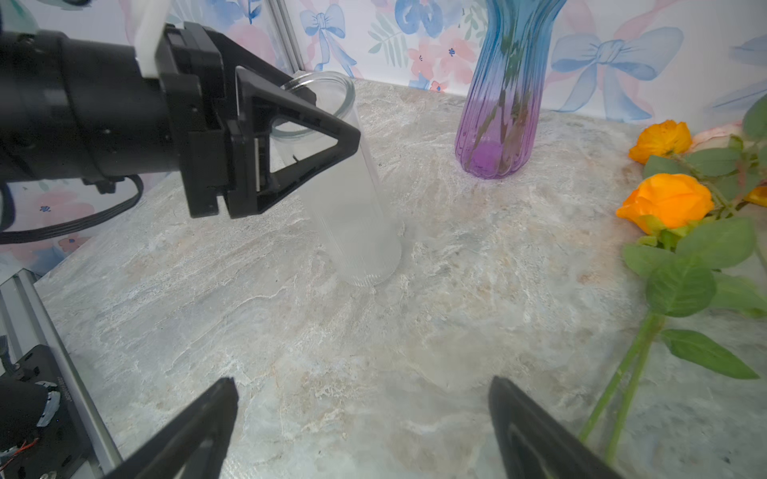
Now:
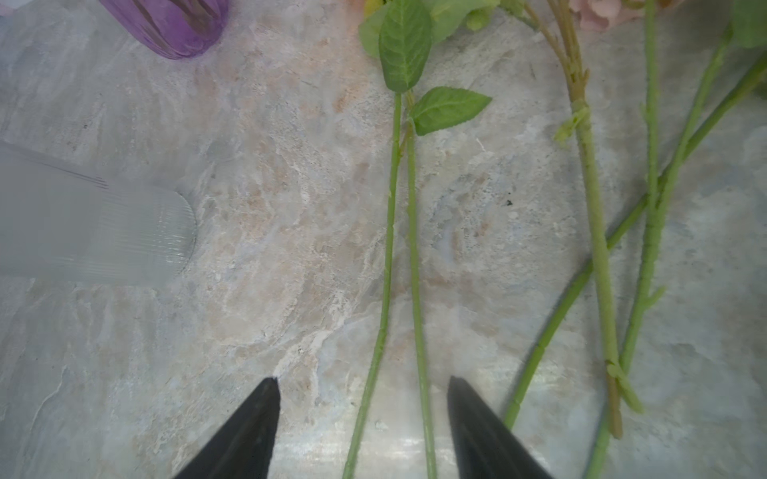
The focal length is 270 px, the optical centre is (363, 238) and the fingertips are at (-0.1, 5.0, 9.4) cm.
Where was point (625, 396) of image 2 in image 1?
out of view
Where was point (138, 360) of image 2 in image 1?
[338, 324]
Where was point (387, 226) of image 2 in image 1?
[604, 392]
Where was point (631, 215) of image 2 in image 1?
out of view
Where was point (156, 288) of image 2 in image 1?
[377, 289]
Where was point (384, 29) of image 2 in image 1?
[663, 267]
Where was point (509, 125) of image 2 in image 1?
[746, 400]
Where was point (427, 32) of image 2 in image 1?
[708, 295]
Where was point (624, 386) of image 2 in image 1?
out of view
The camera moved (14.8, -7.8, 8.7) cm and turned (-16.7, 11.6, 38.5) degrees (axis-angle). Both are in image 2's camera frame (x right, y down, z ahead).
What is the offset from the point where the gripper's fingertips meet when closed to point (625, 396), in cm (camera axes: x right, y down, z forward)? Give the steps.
In image 1: out of view, so can't triangulate
Depth ≈ 14.5 cm
Right of the camera ≈ 14.2 cm
Down from the camera ≈ 7.9 cm
From the fingertips = (right, down, depth) − fingertips = (14.2, 7.9, 14.5) − (-0.1, 5.0, 9.4) = (14.3, 2.9, 5.1) cm
Is that point where the fingertips would close? no
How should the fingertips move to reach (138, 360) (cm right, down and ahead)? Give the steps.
In image 1: (338, 324)
Lens distortion: small
Corrected for the turn = (338, 324) rotated by (16.7, -11.6, -38.5) degrees = (321, 263)
Shift in x = 321 − 138 = 183 px
Pixels from centre = 321 − 363 = -42 px
Depth = (focal length × move right − pixels from centre × move ahead) ÷ shift = (270 × 14.8 − (-42) × 8.7) ÷ 183 = (3996 − (-365.4)) ÷ 183 = 4361.4 ÷ 183 = 23.8 cm
Right of the camera ≈ -19.8 cm
Down from the camera ≈ 10.1 cm
From the fingertips = (right, down, depth) − fingertips = (-19.8, 10.1, 23.8) − (-0.1, 5.0, 9.4) = (-19.7, 5.1, 14.4) cm
Is that point where the fingertips would close? no
